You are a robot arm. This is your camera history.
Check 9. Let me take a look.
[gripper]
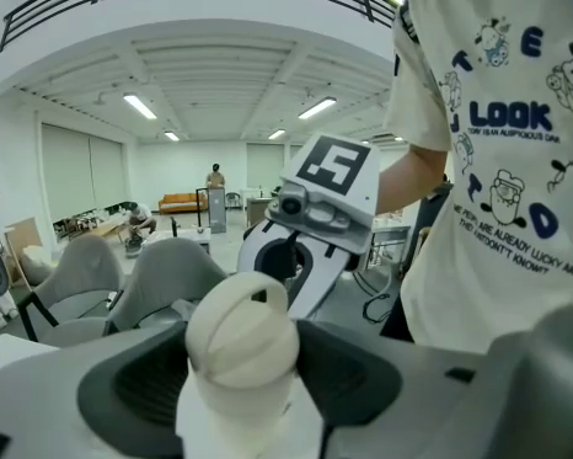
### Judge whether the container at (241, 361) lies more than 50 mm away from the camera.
yep

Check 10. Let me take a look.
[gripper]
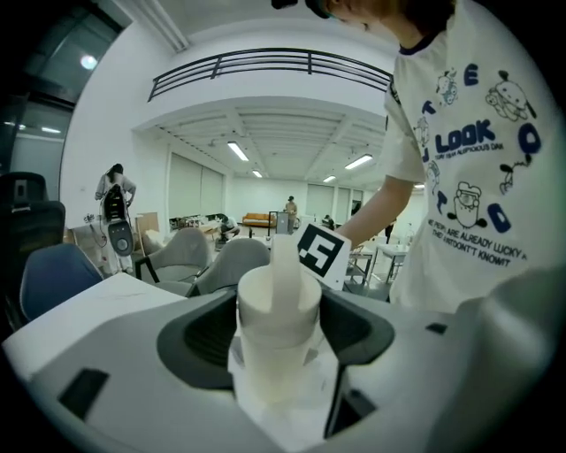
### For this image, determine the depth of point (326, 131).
approx. 2301 mm

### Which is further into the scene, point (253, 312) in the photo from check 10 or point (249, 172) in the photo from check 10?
point (249, 172) in the photo from check 10

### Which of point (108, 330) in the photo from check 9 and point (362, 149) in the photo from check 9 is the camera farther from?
point (108, 330) in the photo from check 9

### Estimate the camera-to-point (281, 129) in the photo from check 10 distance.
approx. 2422 mm

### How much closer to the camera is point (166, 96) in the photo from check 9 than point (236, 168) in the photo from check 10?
2776 mm

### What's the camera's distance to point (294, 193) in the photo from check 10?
approx. 5525 mm

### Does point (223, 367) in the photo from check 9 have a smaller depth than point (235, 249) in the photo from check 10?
yep

